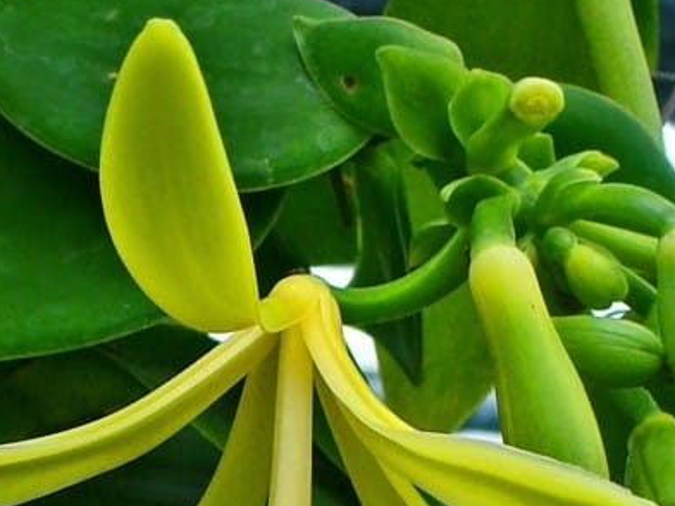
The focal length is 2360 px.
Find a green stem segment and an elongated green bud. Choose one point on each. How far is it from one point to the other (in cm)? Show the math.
Green stem segment: at (408, 286), depth ≈ 23.5 cm
Elongated green bud: at (531, 357), depth ≈ 21.6 cm
Offset in the image plane ≈ 1.2 cm
Depth offset = 23.5 − 21.6 = 1.9 cm
Total distance = √(offset in the image plane² + depth offset²) = √(1.2² + 1.9²) = 2.2 cm
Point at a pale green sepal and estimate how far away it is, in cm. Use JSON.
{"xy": [0, 468], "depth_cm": 21.3}
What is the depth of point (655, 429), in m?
0.226
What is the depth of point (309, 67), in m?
0.256
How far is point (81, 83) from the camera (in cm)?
25.4
